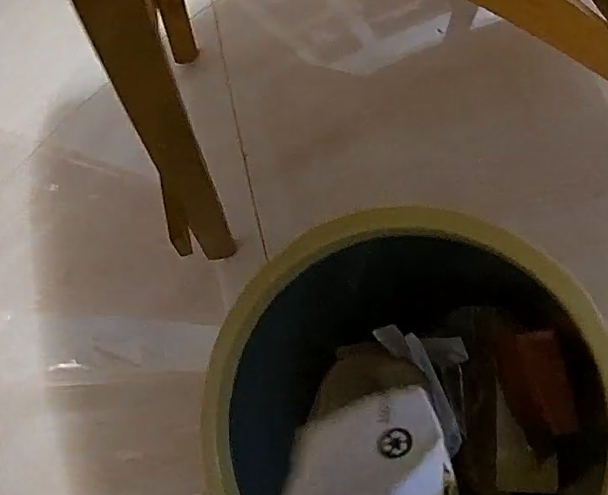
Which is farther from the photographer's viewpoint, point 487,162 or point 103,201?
point 103,201

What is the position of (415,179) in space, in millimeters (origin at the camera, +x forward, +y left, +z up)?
(518, -112, 72)

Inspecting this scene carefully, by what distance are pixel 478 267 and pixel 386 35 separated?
1.263 ft

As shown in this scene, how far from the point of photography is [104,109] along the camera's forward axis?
81.4cm

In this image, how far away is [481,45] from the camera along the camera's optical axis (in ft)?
1.679

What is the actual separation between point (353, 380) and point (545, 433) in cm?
15.3

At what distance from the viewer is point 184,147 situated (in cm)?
36.0

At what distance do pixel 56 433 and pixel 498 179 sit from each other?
2.464ft

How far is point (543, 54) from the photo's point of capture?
1.562 ft

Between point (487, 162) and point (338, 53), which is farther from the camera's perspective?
point (338, 53)

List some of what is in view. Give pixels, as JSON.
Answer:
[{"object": "blurred white wrapper", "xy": [376, 466]}]

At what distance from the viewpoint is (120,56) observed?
0.850ft

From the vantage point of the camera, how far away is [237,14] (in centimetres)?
69.9

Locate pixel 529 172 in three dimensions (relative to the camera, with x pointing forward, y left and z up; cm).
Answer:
(46.1, -21.2, 8.0)

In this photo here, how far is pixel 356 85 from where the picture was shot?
576 millimetres

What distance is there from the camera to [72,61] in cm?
91.8

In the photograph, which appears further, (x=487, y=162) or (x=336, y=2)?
(x=336, y=2)

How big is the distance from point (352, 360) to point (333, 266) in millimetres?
100
